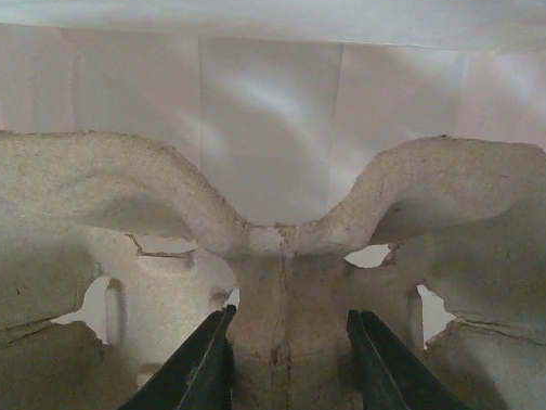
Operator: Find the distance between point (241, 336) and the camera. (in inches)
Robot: 3 in
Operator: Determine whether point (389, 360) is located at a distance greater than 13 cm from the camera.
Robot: No
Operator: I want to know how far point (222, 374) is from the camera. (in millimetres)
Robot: 80 mm
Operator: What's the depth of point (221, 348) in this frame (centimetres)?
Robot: 8 cm
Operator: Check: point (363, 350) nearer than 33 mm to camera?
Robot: No
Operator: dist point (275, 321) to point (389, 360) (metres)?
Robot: 0.02 m
